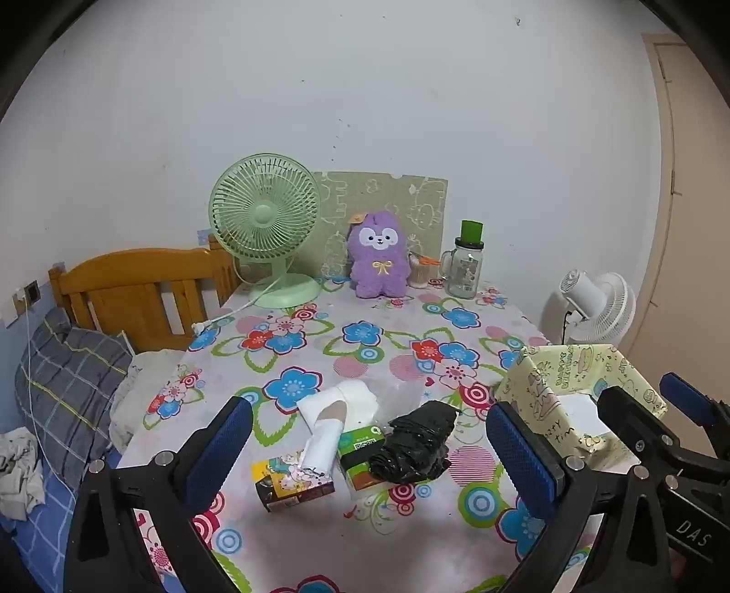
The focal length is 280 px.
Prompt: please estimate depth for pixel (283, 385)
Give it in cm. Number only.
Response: 38.5

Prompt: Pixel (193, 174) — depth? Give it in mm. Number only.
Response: 584

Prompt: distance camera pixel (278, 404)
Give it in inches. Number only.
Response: 13.7

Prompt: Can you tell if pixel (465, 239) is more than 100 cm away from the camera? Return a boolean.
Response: false

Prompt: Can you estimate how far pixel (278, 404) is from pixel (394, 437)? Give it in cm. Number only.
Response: 17.8

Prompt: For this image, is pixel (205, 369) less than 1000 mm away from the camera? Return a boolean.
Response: true

